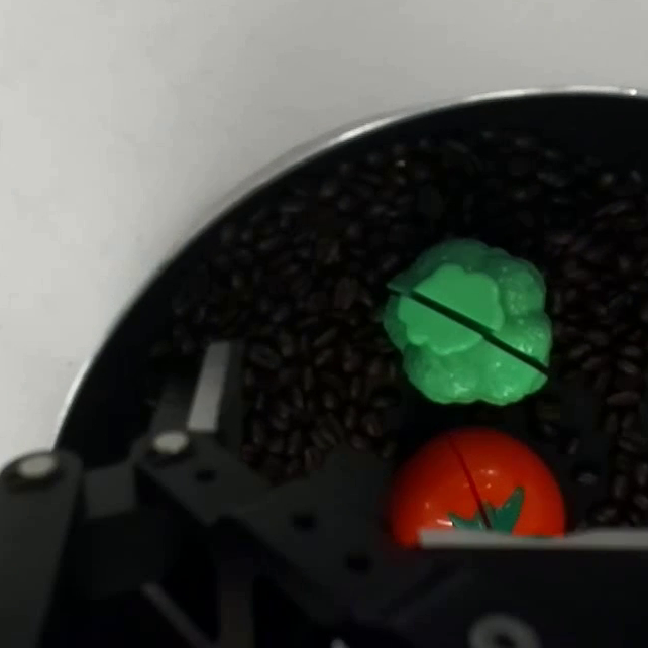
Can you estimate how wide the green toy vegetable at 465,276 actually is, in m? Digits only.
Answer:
0.054
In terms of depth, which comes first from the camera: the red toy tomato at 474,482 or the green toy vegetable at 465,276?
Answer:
green toy vegetable
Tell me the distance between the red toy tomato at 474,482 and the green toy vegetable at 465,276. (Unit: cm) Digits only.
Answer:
7.7
